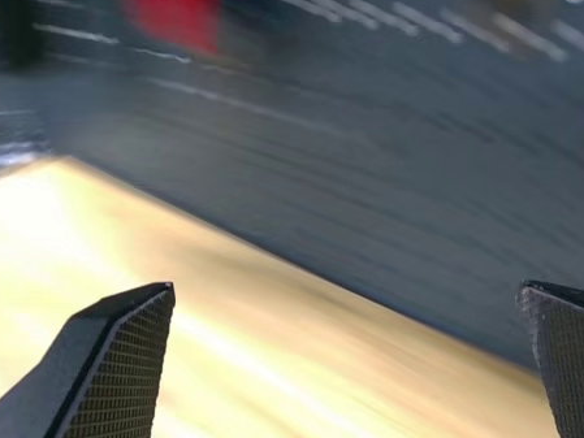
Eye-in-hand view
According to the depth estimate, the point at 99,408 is 67 mm from the camera.
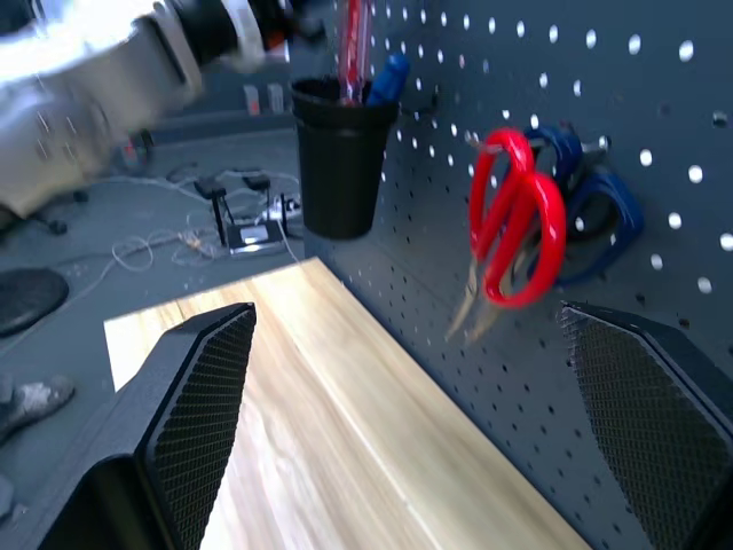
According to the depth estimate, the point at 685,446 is 66 mm from the camera.
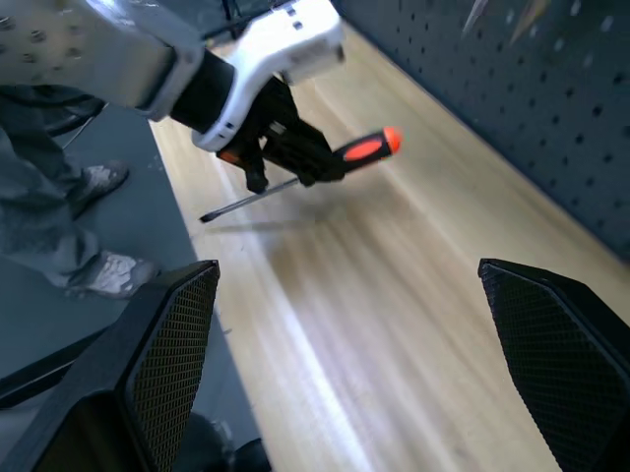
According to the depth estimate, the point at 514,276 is 88 mm from the camera.
